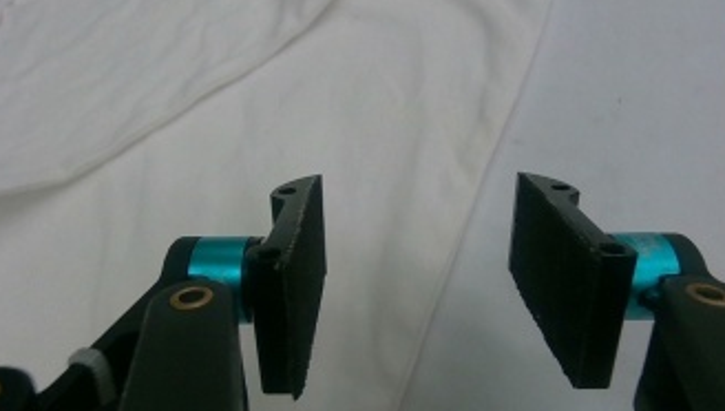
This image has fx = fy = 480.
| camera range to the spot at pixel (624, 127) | 14.7 centimetres |
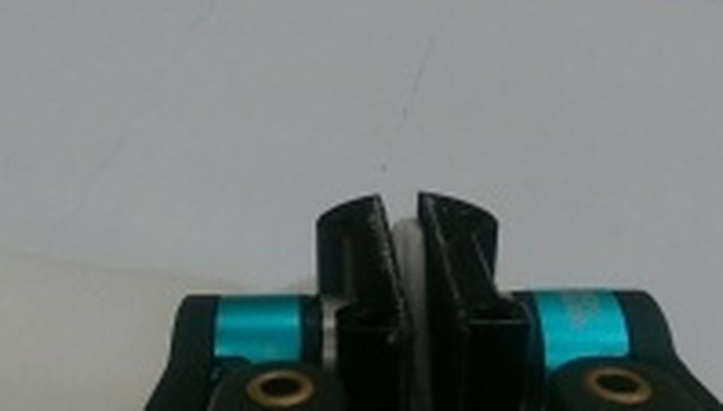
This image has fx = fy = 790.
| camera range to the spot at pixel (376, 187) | 20.2 centimetres |
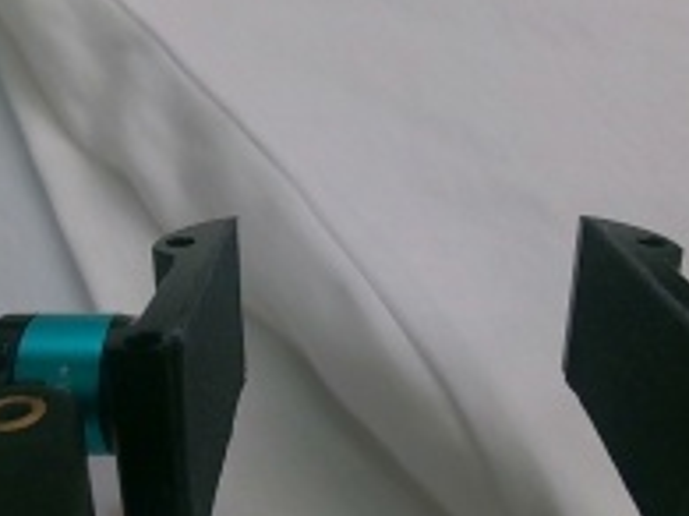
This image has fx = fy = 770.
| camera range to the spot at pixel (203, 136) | 16.7 centimetres |
